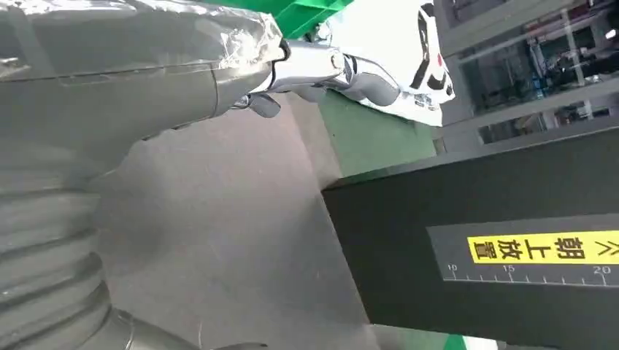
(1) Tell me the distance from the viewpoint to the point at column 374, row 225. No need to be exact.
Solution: about 0.27 m
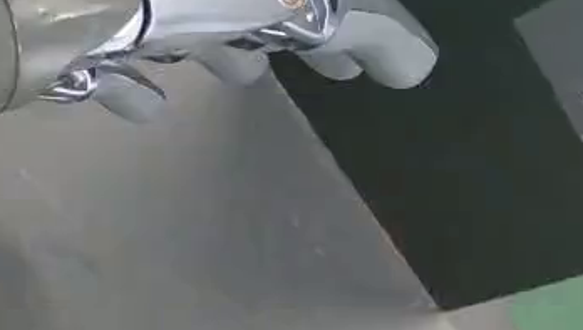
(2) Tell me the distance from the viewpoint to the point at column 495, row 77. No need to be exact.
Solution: about 0.25 m
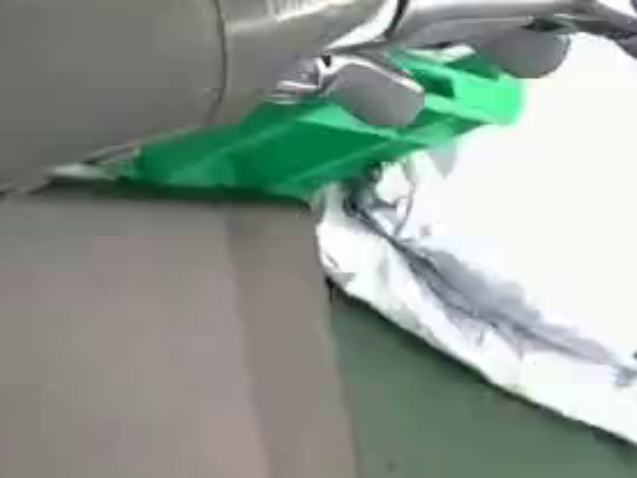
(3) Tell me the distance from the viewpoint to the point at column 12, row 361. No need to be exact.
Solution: about 0.27 m
